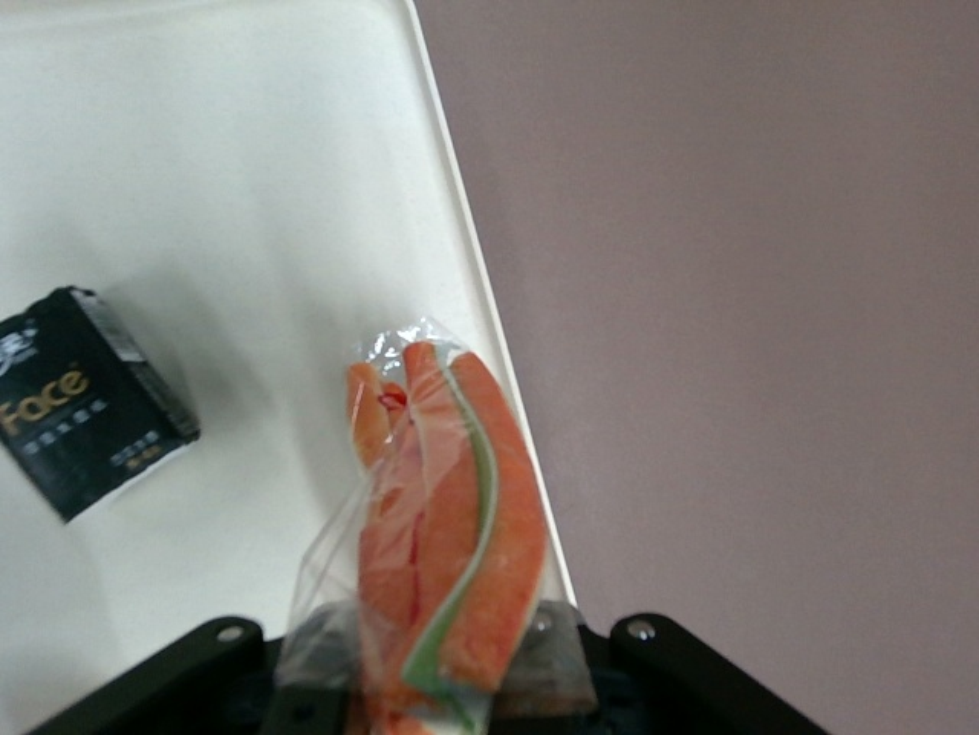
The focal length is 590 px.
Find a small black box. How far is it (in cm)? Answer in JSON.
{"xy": [94, 401], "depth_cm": 21.5}
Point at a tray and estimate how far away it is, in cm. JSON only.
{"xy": [230, 199], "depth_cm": 25.6}
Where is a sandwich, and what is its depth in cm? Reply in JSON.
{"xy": [444, 536], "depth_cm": 10.8}
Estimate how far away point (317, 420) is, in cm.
26.2
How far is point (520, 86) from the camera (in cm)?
28.0
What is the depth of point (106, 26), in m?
0.246
